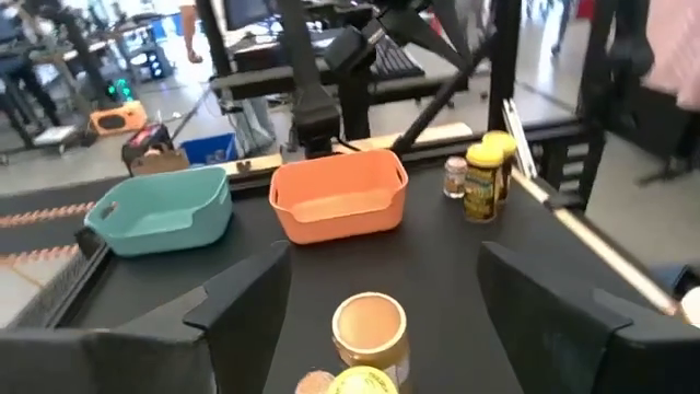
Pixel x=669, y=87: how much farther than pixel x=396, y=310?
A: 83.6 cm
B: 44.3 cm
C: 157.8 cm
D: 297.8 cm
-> C
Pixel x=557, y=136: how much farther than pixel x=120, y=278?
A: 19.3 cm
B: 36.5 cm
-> A
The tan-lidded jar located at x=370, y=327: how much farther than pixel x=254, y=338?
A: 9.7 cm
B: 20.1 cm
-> B
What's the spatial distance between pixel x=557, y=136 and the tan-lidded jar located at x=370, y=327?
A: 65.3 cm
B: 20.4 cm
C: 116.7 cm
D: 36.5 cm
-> A
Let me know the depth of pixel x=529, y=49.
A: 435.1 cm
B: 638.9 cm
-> A
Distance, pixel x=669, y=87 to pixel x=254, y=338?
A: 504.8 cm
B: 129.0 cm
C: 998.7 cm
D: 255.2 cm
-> D
